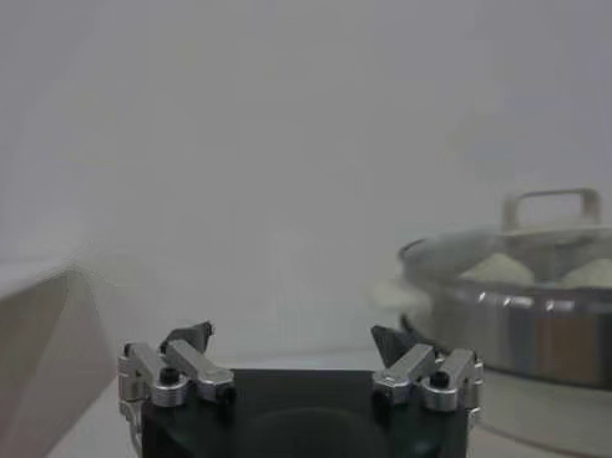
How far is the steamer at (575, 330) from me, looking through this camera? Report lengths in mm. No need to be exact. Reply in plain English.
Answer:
The steamer at (575, 330) has a depth from the camera of 298 millimeters.
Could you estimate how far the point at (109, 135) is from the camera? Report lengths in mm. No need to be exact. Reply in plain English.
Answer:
Looking through the camera, the point at (109, 135) is about 684 millimeters away.
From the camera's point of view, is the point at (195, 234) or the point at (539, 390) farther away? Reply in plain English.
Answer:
Of the point at (539, 390) and the point at (195, 234), the camera is farther from the point at (195, 234).
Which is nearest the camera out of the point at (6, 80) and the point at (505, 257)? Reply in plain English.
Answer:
Measured from the camera, the closer of the point at (6, 80) and the point at (505, 257) is the point at (505, 257).
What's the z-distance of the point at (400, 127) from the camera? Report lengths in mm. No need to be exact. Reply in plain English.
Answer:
In this image, the depth of the point at (400, 127) is roughly 693 millimeters.
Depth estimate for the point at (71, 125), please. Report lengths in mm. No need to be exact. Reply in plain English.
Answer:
Measured from the camera, the point at (71, 125) is 682 millimeters away.
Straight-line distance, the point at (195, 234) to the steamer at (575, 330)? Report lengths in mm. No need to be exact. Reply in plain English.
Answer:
In the real scene, the point at (195, 234) and the steamer at (575, 330) are separated by 555 millimeters, point to point.
